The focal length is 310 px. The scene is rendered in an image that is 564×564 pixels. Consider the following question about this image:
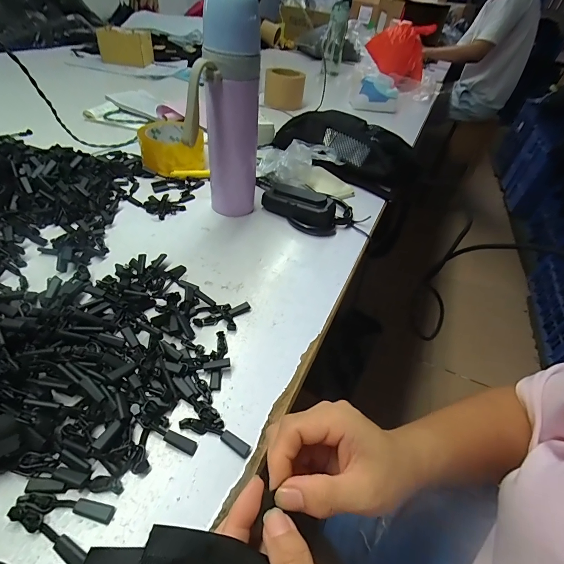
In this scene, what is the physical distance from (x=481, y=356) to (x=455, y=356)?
111 mm

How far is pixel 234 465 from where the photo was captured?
0.232 m

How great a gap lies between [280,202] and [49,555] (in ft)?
1.351

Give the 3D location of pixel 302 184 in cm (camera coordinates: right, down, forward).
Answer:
(3.4, -16.3, 52.9)

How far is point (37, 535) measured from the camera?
0.193 meters

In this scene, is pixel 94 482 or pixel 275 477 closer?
pixel 275 477

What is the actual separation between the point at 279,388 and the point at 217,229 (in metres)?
0.246

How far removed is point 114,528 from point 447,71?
6.789 ft

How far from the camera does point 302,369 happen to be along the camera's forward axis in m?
0.298

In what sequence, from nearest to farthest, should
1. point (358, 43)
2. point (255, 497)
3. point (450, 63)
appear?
point (255, 497)
point (358, 43)
point (450, 63)

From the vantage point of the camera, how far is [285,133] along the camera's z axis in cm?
60.8

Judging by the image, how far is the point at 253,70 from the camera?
0.341 m

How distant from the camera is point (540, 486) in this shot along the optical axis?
208mm

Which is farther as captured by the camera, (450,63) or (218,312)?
(450,63)

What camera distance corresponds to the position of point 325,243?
17.42 inches

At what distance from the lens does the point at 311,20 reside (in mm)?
1414

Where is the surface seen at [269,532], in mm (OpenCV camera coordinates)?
(-7, 135, 169)

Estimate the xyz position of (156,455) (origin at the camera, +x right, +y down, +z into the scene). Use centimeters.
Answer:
(-9.3, 12.7, 23.2)

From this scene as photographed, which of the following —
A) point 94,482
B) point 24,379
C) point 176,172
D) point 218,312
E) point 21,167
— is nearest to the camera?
point 94,482

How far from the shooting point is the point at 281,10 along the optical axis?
59.09 inches

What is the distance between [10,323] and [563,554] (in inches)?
16.09

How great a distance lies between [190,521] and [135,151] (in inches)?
21.73

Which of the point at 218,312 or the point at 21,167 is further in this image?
the point at 21,167
